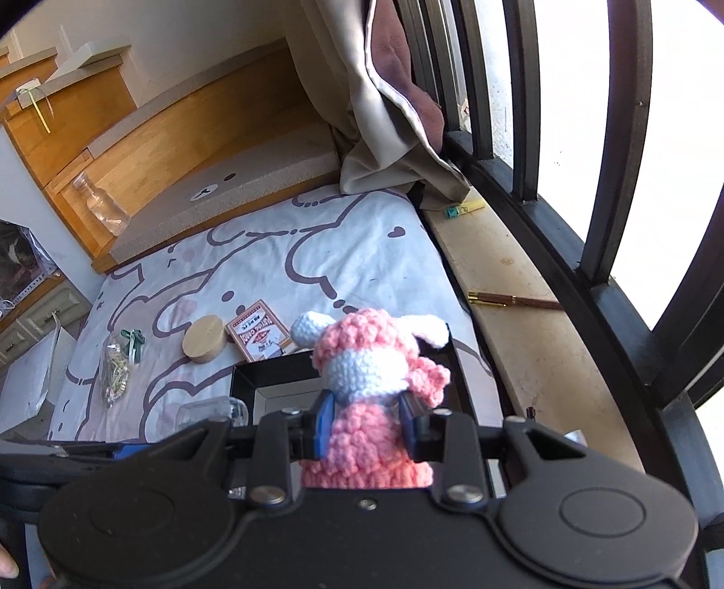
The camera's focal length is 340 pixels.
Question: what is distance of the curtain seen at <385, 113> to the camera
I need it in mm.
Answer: 427 millimeters

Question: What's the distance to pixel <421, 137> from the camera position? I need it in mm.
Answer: 441 millimeters

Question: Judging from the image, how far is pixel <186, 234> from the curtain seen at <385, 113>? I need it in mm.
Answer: 444 millimeters

